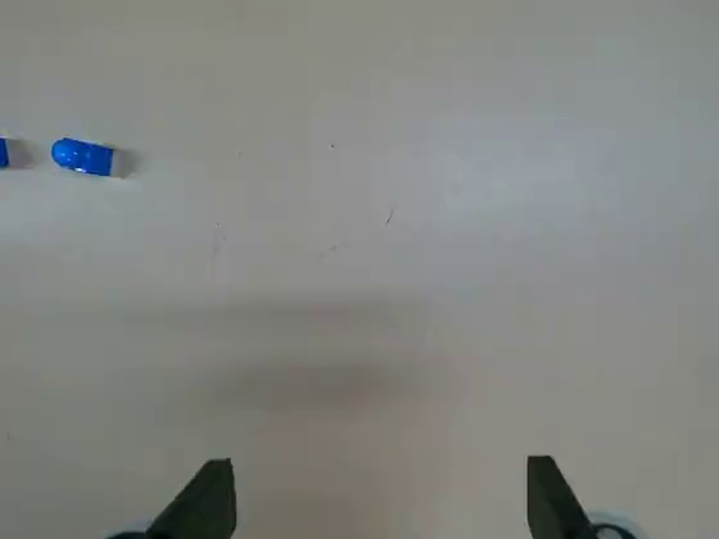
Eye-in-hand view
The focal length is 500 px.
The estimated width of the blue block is 3.1cm.
